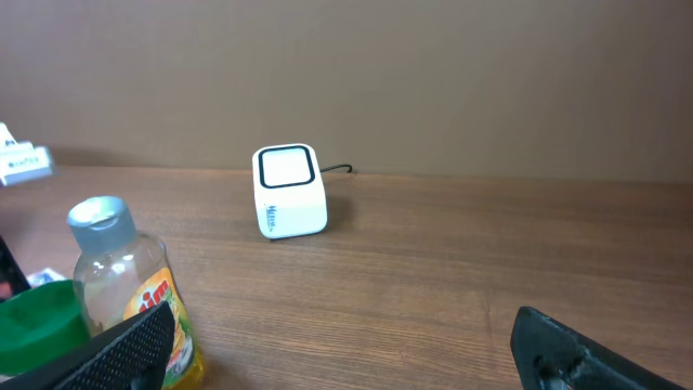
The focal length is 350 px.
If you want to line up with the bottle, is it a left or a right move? Left
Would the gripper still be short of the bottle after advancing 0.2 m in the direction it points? No
